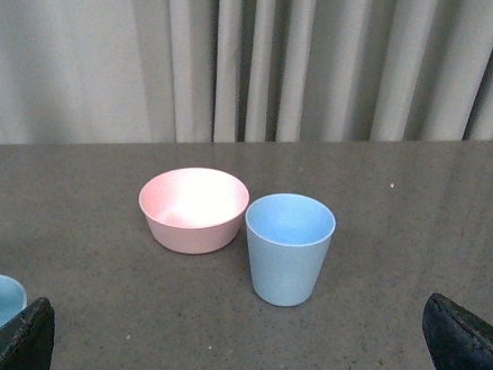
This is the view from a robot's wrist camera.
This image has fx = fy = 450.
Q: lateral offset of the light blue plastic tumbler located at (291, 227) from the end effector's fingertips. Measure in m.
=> Right: 0.078 m.
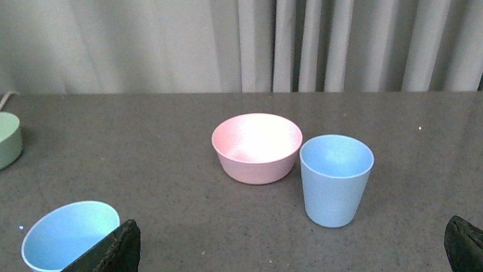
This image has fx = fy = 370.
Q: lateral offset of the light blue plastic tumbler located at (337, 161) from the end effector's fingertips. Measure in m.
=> Right: 0.080 m.
